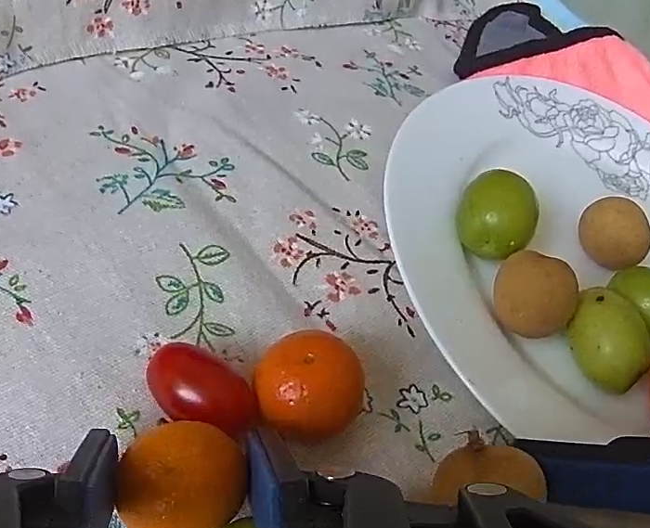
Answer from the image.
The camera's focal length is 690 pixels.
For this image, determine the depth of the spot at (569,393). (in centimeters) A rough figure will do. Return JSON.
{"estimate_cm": 21}

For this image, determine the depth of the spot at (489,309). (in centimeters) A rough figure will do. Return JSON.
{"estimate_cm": 23}

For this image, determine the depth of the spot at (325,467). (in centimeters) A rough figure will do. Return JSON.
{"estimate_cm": 18}

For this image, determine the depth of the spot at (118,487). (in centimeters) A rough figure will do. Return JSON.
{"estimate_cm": 14}

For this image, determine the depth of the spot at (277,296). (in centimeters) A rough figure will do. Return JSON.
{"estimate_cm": 21}

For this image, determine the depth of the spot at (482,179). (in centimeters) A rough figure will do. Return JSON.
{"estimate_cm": 23}

